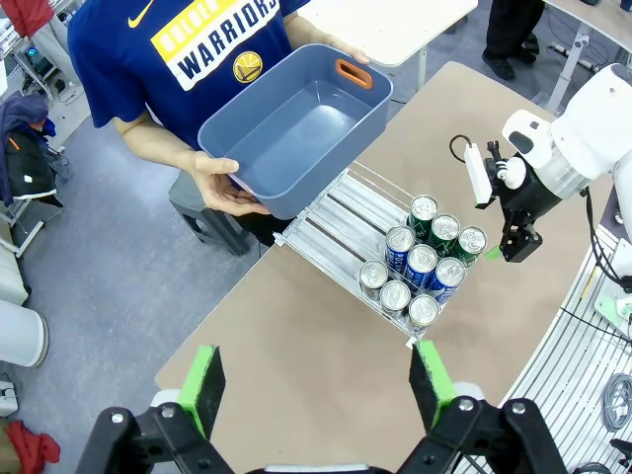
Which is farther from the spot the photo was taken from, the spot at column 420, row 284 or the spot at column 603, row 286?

the spot at column 603, row 286

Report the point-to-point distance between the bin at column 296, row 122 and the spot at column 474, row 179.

33.1cm

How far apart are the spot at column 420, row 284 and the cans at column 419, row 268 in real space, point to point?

6.4cm

